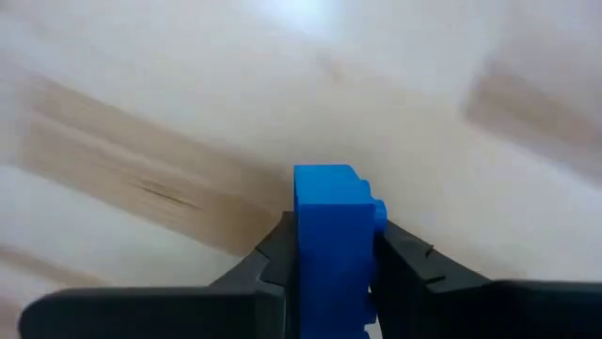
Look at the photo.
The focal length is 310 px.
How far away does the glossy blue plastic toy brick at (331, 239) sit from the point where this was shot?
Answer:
3.1 inches
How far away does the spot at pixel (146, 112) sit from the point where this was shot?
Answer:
4.4 inches
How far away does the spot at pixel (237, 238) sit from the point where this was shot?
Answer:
4.9 inches
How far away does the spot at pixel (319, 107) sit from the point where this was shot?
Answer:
4.4 inches
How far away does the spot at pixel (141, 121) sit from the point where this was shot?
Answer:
4.4 inches
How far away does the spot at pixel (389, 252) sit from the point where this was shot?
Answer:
3.0 inches
